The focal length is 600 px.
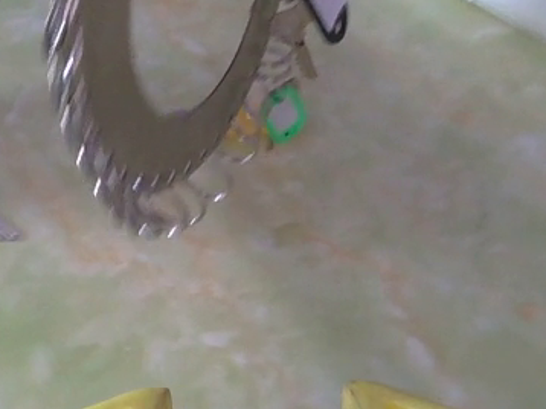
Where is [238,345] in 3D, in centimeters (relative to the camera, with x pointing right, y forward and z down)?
(-1.6, 27.3, 6.4)

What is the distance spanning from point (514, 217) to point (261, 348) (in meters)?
0.153

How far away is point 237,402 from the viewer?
10.22 inches

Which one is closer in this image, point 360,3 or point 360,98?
point 360,98

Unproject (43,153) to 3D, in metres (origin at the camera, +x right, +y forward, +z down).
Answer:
(-0.129, 0.327, -0.029)

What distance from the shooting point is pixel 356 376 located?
0.269 meters

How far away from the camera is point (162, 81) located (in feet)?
1.188

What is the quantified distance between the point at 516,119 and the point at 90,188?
25.1 centimetres

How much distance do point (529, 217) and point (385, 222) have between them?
0.257 feet

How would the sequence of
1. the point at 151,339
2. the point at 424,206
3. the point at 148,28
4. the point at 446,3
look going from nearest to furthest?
the point at 151,339
the point at 424,206
the point at 148,28
the point at 446,3

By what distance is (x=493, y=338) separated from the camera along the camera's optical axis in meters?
0.283

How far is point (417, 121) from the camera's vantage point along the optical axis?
355mm

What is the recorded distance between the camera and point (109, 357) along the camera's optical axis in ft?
0.874

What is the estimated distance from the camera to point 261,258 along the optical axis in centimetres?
29.9

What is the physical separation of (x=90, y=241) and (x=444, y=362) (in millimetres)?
179

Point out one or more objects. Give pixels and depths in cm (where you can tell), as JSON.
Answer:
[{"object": "keyring", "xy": [98, 43]}, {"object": "counter", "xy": [517, 272], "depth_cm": 30.3}]

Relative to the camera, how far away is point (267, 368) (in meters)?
0.268

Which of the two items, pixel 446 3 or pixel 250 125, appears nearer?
pixel 250 125
